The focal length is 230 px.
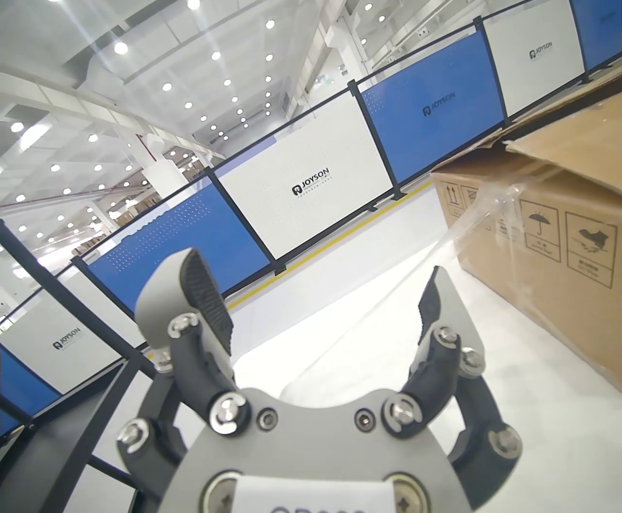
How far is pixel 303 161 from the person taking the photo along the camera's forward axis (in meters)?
2.180

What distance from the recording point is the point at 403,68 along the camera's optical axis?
6.916 ft

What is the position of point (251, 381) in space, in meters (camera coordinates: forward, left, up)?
(0.393, 0.112, -0.214)

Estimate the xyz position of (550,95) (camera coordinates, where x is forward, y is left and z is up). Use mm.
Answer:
(2484, -2831, 1959)

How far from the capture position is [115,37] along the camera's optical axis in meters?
3.137

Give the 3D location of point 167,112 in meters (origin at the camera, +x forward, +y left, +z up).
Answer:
(3.773, 2.542, 2.441)

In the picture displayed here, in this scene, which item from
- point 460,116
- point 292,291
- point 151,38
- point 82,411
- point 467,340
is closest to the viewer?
point 467,340

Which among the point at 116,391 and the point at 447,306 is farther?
the point at 116,391

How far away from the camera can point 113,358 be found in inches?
86.60

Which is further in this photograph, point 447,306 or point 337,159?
point 337,159

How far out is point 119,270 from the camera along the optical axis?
6.860 ft

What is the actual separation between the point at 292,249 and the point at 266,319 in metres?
0.861

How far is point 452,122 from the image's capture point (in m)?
2.391

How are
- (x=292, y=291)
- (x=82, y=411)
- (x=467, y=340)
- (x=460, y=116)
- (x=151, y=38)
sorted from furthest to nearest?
(x=151, y=38) → (x=460, y=116) → (x=292, y=291) → (x=82, y=411) → (x=467, y=340)

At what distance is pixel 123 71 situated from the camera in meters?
3.351

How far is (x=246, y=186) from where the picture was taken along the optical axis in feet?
7.008

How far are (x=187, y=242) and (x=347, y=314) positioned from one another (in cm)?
218.8

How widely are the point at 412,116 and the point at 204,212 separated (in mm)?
2235

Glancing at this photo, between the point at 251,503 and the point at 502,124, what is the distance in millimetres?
3643

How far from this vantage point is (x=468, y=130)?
2.467 m

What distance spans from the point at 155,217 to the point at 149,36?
3.507 m

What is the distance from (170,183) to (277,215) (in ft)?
8.143

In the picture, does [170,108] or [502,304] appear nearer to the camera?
[502,304]
